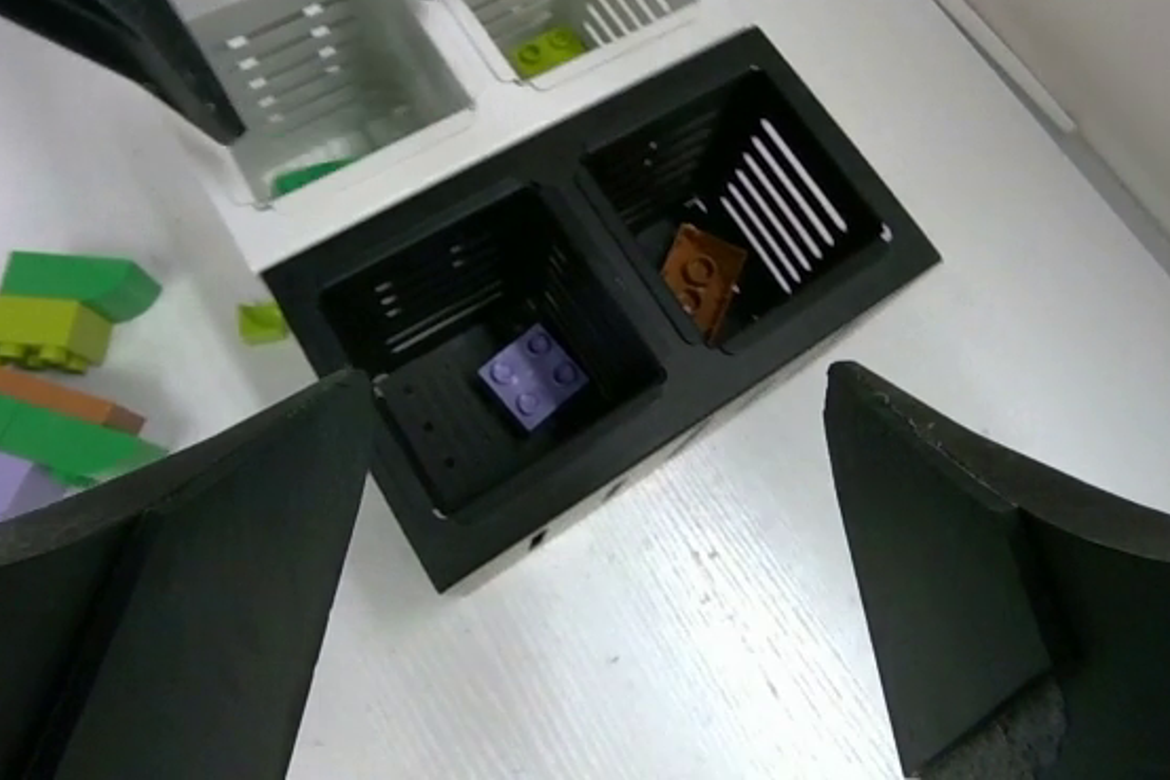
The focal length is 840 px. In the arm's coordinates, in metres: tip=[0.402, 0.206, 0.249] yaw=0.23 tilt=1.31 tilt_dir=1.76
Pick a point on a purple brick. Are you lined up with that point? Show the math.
Purple brick: at (531, 377)
Where the gripper would land if it went straight down: (560, 485)
Error right in the picture ≈ -0.007 m
Error up in the picture ≈ 0.057 m
Picture right, in the arm's axes = (cos(yaw), sin(yaw)) = (cos(0.23), sin(0.23)) = (0.974, 0.228)
Picture up, in the arm's axes = (-sin(yaw), cos(yaw)) = (-0.228, 0.974)
Move = error right · picture right + error up · picture up = -0.007 · (0.974, 0.228) + 0.057 · (-0.228, 0.974) = (-0.020, 0.054) m
Target = tip + move = (0.402, 0.206) + (-0.020, 0.054) = (0.382, 0.260) m
Length of the move = √((-0.020)² + 0.054²) = 0.058 m
Lined up (within 0.02 m)? 0.058 ≥ 0.02, so no
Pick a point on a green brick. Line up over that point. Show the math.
Green brick: at (112, 288)
Where the gripper would land if it went straight down: (560, 485)
Error right in the picture ≈ -0.177 m
Error up in the picture ≈ 0.093 m
Picture right, in the arm's axes = (cos(yaw), sin(yaw)) = (cos(0.23), sin(0.23)) = (0.974, 0.228)
Picture up, in the arm's axes = (-sin(yaw), cos(yaw)) = (-0.228, 0.974)
Move = error right · picture right + error up · picture up = -0.177 · (0.974, 0.228) + 0.093 · (-0.228, 0.974) = (-0.194, 0.050) m
Target = tip + move = (0.402, 0.206) + (-0.194, 0.050) = (0.208, 0.256) m
Length of the move = √((-0.194)² + 0.050²) = 0.200 m
Lined up before moving (within 0.02 m)? 0.200 ≥ 0.02, so no
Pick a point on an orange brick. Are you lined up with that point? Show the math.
Orange brick: at (24, 387)
Where the gripper would land if it went straight down: (560, 485)
Error right in the picture ≈ -0.201 m
Error up in the picture ≈ 0.050 m
Picture right, in the arm's axes = (cos(yaw), sin(yaw)) = (cos(0.23), sin(0.23)) = (0.974, 0.228)
Picture up, in the arm's axes = (-sin(yaw), cos(yaw)) = (-0.228, 0.974)
Move = error right · picture right + error up · picture up = -0.201 · (0.974, 0.228) + 0.050 · (-0.228, 0.974) = (-0.207, 0.003) m
Target = tip + move = (0.402, 0.206) + (-0.207, 0.003) = (0.195, 0.209) m
Length of the move = √((-0.207)² + 0.003²) = 0.207 m
Lined up (within 0.02 m)? 0.207 ≥ 0.02, so no
